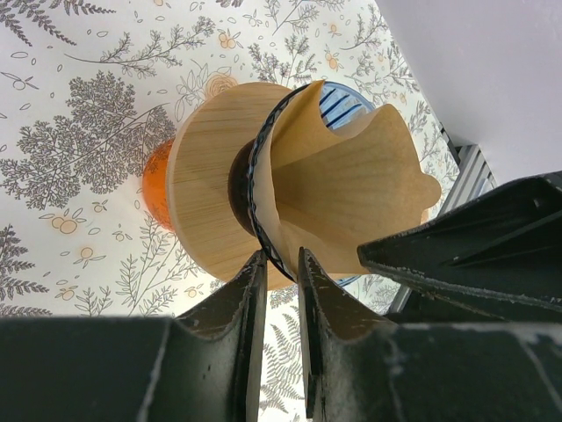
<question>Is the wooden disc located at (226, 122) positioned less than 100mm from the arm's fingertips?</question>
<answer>Yep.</answer>
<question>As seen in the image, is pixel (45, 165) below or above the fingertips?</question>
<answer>Above.</answer>
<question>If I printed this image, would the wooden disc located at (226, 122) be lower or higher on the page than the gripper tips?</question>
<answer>Higher.</answer>
